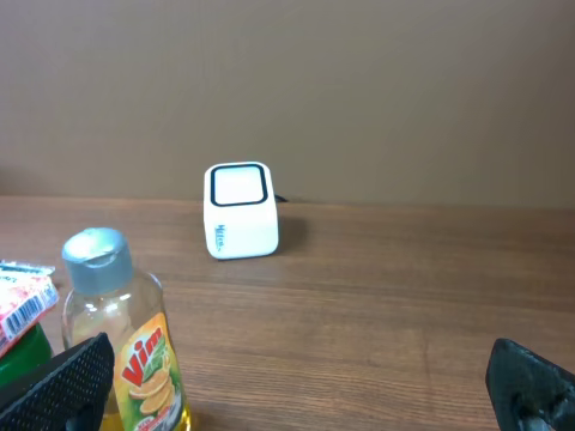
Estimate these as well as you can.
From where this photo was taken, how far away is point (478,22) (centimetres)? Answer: That's 49.2 cm.
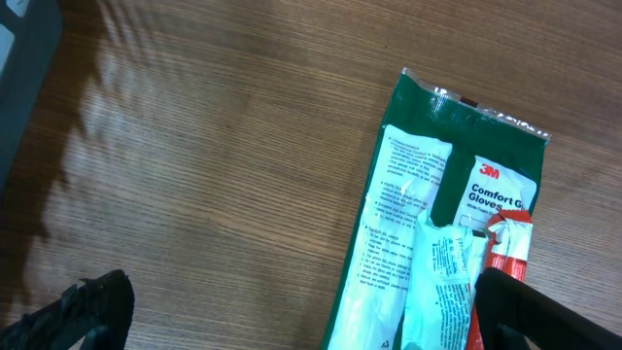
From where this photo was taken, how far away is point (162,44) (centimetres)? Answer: That's 23.3 cm.
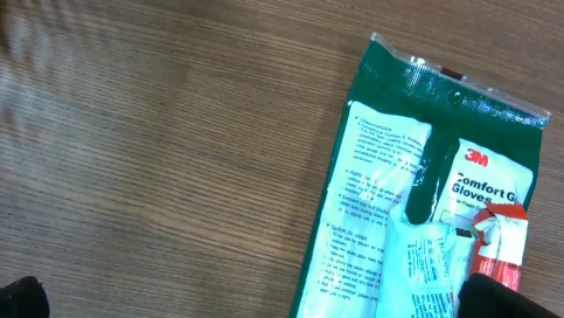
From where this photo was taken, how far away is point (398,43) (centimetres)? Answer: That's 26.6 cm.
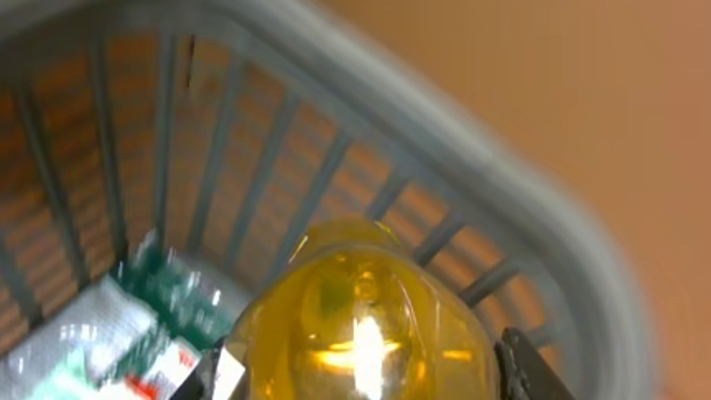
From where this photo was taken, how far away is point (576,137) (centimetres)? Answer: That's 44.9 cm.
